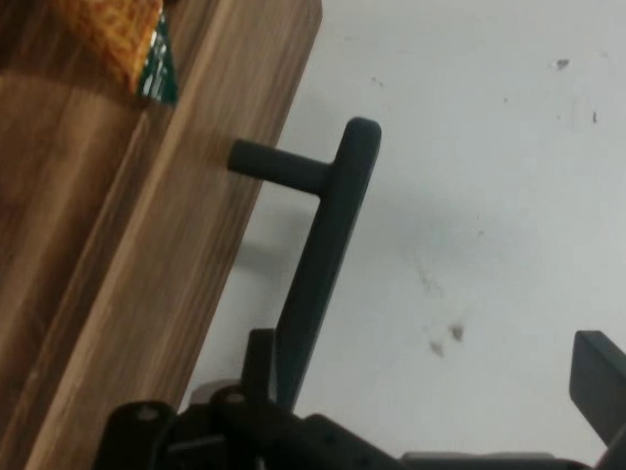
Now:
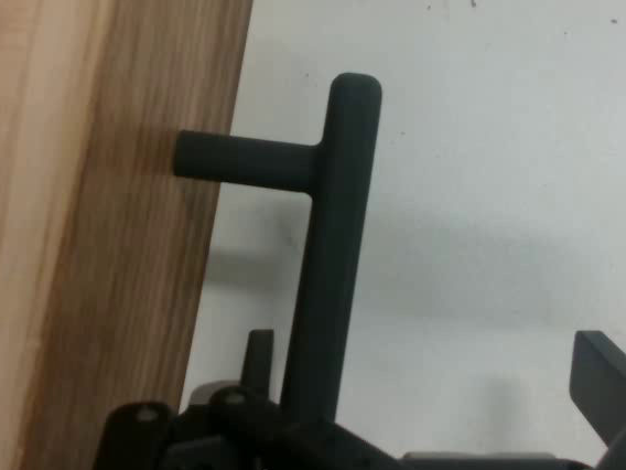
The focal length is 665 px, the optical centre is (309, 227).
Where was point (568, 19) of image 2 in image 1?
out of view
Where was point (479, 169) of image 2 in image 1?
[587, 248]
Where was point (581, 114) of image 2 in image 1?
out of view
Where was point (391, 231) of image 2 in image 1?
[509, 285]
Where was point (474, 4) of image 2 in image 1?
[596, 121]
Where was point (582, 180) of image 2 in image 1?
out of view
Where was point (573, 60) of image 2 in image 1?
out of view
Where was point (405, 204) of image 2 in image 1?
[522, 266]
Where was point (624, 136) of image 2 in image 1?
out of view
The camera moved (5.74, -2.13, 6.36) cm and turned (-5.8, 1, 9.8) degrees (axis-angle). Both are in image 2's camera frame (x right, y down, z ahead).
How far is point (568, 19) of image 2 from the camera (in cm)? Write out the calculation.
Match in image 1: out of view, so can't triangulate
Depth ≈ 25.5 cm
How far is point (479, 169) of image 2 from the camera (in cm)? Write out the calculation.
Match in image 1: (587, 248)
Lens distortion: small
With the camera's turn undone = (587, 248) rotated by (5.8, -1, -9.8) degrees = (569, 134)
Shift in x = 569 - 479 = 90 px
Pixels from centre = 569 - 309 = 260 px
Depth = (focal length * move right - pixels from centre * move ahead) / shift = (665 * 5.74 - 260 * 6.36) / 90 = (3817.1 - 1653.6) / 90 = 2163.5 / 90 = 24.0 cm
